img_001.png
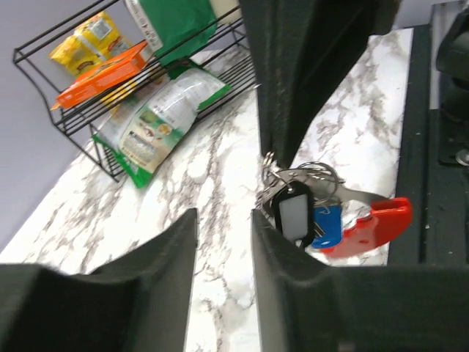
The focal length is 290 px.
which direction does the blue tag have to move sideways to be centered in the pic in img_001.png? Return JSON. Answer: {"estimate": "left"}
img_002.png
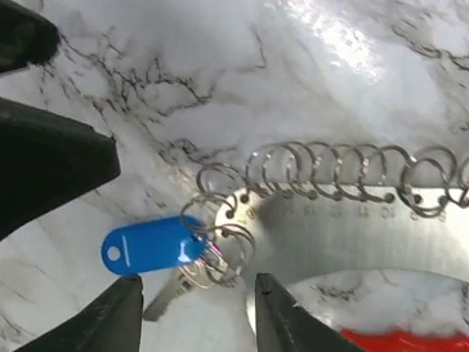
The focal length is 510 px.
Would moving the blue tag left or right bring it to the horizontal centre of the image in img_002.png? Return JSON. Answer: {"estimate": "right"}
